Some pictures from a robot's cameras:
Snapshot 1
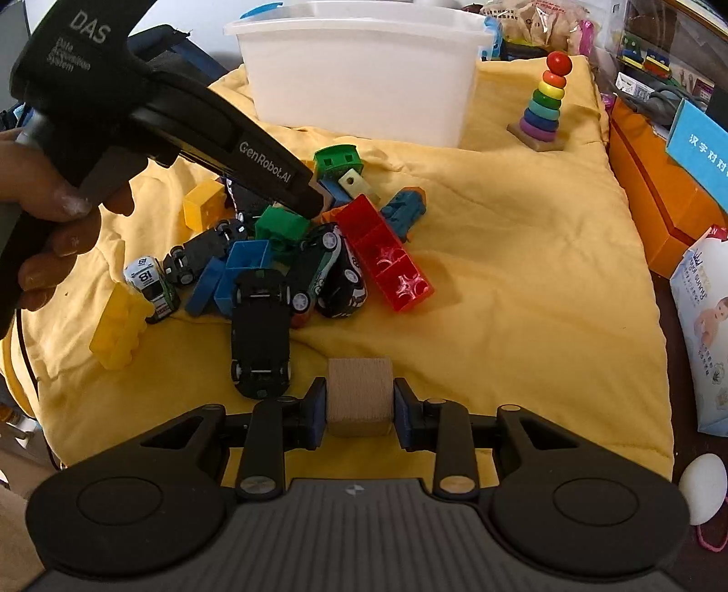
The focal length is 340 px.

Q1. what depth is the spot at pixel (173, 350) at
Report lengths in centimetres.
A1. Roughly 17.8 centimetres.

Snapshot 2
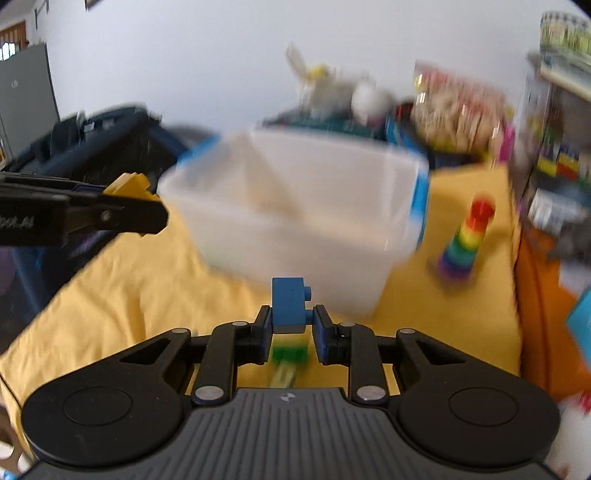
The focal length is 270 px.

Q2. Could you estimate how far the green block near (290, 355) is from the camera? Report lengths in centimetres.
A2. I'd estimate 25.0 centimetres.

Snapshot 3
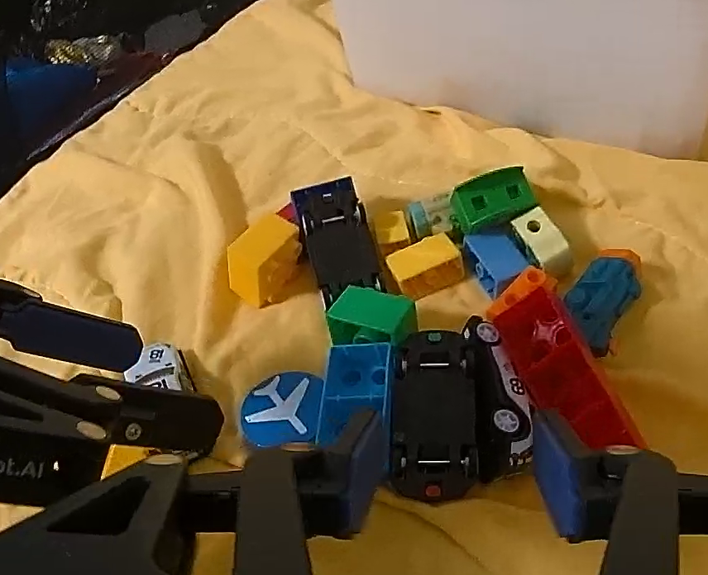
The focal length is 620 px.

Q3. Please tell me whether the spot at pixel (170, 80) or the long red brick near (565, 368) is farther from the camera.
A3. The spot at pixel (170, 80), by depth.

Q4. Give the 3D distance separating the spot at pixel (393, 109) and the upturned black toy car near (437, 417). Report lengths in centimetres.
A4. Around 23.4 centimetres, point to point.

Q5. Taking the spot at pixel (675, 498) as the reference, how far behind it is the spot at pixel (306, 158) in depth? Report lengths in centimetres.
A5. The spot at pixel (306, 158) is farther by 28.6 centimetres.

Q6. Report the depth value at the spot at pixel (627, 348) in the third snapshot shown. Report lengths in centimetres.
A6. About 23.2 centimetres from the camera.

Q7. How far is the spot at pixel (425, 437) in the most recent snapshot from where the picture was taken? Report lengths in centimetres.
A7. Estimated at 20.8 centimetres.

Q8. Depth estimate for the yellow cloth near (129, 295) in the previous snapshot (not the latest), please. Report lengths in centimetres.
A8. It's roughly 31.5 centimetres from the lens.

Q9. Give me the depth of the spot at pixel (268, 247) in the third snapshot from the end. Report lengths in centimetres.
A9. Estimated at 19.7 centimetres.

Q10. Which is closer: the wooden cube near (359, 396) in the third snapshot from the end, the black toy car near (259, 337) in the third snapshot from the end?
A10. The wooden cube is the nearer one.

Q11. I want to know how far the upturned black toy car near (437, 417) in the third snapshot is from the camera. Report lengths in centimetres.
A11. 21.2 centimetres.

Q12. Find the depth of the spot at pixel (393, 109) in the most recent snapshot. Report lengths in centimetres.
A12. I'd say 38.3 centimetres.

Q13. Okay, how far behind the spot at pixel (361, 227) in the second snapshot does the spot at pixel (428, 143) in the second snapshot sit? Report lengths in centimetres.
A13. 7.6 centimetres, approximately.

